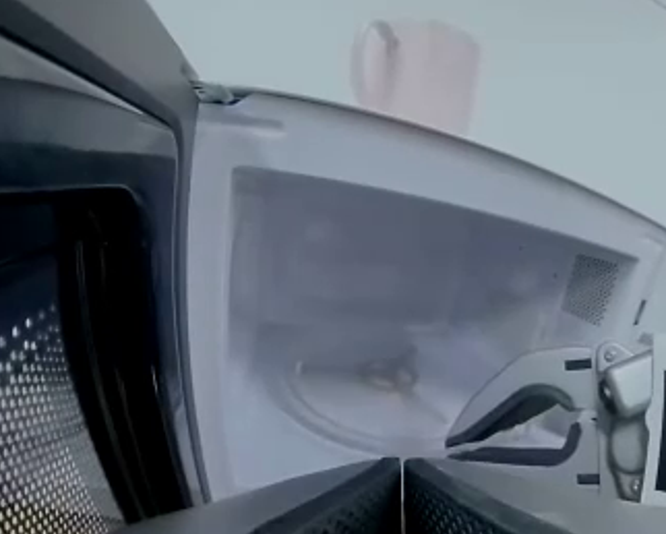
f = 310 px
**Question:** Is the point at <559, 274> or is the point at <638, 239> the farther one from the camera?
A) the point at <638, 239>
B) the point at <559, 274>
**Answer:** B

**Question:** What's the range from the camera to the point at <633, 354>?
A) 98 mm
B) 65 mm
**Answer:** A

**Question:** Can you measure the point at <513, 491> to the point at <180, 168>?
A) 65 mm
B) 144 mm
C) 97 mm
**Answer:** B

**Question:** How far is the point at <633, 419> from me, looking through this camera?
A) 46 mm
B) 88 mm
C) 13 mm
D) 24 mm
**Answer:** B

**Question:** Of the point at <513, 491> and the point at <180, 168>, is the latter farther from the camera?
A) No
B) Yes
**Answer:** B

